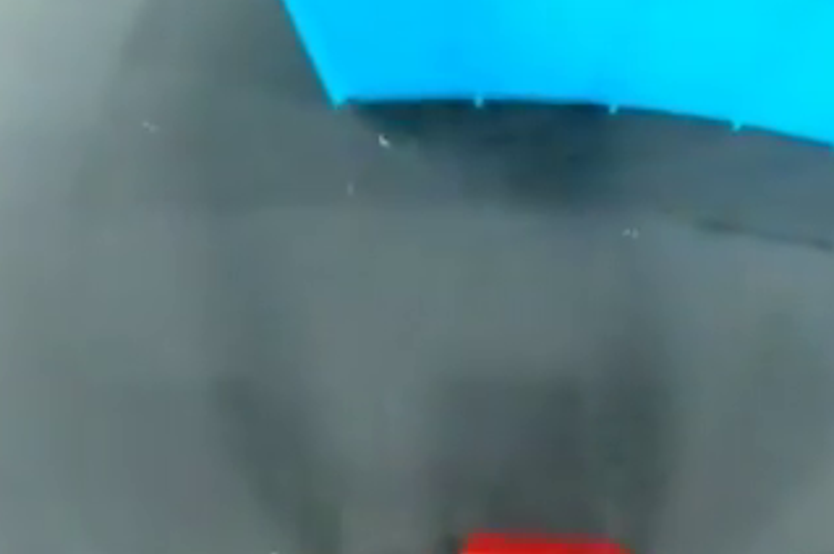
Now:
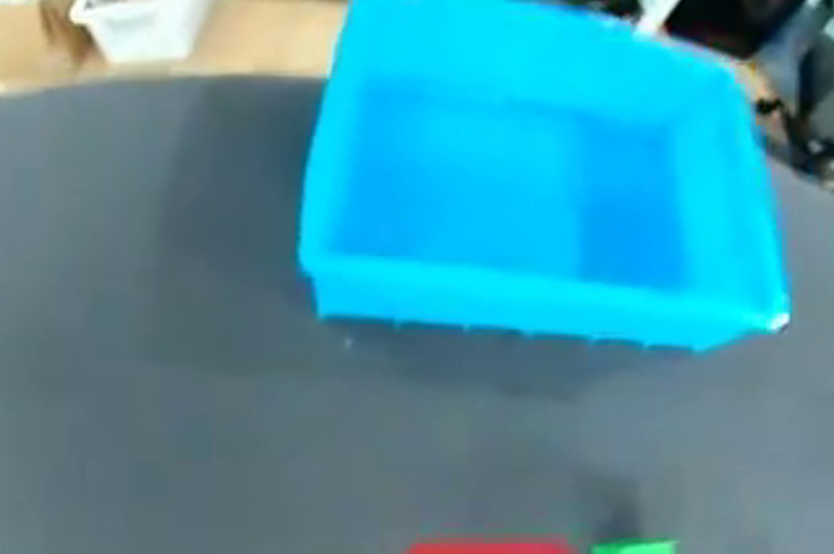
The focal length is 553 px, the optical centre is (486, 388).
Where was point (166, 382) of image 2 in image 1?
[91, 247]
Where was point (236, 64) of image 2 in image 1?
hidden
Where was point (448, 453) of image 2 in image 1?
[590, 347]
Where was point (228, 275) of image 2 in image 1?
[204, 79]
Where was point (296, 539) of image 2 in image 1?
[270, 521]
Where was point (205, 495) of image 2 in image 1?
[124, 430]
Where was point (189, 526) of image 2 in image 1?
[99, 486]
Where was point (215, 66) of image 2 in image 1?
hidden
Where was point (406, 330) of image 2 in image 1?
[501, 118]
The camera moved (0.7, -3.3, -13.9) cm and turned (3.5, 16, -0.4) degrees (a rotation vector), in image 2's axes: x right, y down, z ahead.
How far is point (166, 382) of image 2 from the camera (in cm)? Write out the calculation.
In image 1: (91, 247)
Lens distortion: too large to triangulate
Depth ≈ 23.2 cm
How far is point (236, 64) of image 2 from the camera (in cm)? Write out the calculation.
In image 1: hidden, so can't triangulate
Depth ≈ 104.6 cm
